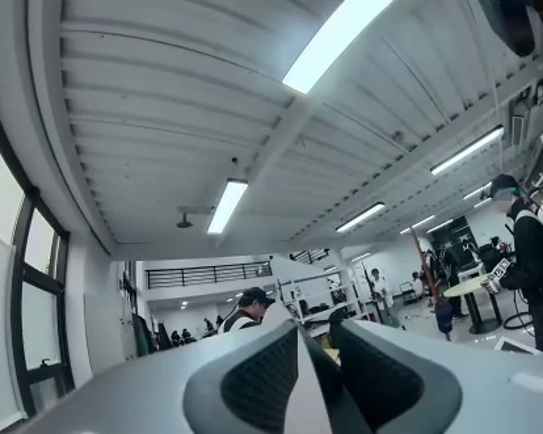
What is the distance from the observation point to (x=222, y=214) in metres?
2.343

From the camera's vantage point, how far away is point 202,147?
74.38 inches

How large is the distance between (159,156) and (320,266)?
4.435m

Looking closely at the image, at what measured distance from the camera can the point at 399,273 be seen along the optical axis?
400.3cm

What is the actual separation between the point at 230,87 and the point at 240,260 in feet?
15.388

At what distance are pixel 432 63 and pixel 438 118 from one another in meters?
0.908

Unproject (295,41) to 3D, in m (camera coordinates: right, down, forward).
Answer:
(0.099, -1.199, 1.101)

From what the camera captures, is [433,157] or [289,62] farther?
[433,157]

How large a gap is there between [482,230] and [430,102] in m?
4.082

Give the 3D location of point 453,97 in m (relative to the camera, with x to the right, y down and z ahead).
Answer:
(1.971, -1.436, 1.459)

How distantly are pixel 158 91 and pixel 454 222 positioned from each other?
6083mm

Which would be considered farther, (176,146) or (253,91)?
(176,146)

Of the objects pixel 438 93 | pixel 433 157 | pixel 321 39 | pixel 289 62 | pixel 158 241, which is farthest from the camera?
pixel 158 241

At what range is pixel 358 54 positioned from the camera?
1177mm

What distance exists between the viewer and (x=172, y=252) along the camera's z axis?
3.703m

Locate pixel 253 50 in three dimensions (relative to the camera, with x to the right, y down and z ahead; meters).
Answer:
(-0.174, -1.121, 1.147)

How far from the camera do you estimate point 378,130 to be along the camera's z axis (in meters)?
1.955

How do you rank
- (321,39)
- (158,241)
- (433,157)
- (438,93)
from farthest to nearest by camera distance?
(158,241), (433,157), (438,93), (321,39)

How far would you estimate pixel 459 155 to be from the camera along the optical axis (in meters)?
1.905

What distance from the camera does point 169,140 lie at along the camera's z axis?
1.743m

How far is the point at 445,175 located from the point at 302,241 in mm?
3479

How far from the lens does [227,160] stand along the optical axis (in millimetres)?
2114

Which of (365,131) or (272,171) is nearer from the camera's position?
(365,131)
